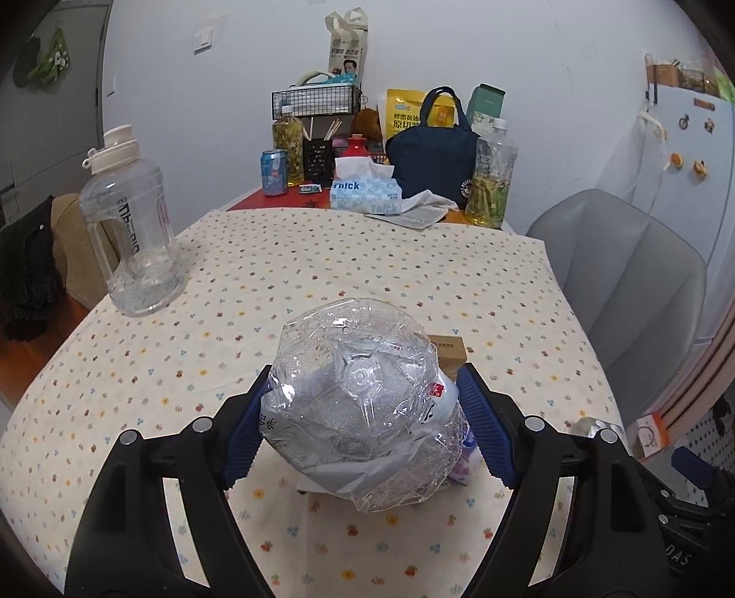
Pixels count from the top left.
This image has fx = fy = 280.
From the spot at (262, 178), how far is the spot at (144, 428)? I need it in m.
Roughly 0.605 m.
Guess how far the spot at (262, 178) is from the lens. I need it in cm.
It's roughly 61.5 cm from the lens.
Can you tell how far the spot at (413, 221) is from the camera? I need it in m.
Somewhere near 0.516 m.
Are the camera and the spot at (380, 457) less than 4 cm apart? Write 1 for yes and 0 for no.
0
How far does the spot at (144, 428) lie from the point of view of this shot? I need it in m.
Roughly 0.161 m from the viewpoint.
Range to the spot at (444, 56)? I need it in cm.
That's 64.1 cm.
